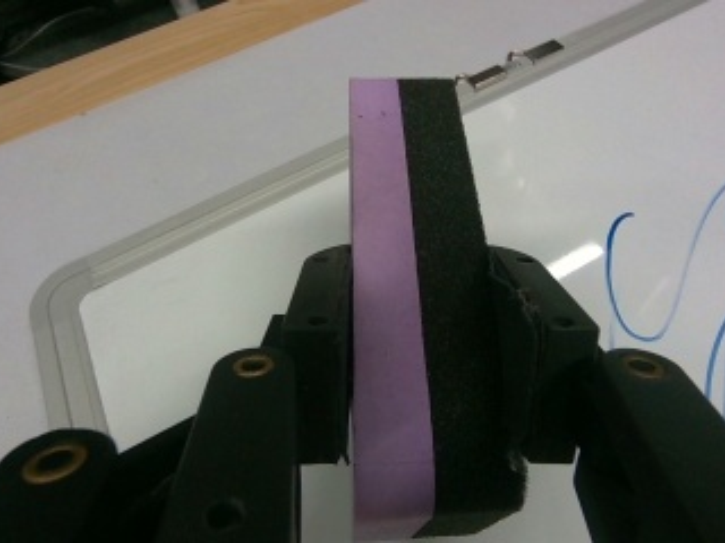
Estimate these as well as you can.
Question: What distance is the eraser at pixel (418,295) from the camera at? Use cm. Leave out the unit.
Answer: 9.7

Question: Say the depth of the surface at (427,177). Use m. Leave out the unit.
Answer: 0.118

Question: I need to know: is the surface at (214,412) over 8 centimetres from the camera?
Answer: nope

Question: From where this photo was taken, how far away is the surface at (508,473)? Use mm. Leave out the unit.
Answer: 81

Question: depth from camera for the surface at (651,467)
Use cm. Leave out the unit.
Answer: 5.4

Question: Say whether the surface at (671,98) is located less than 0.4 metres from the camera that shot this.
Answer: yep

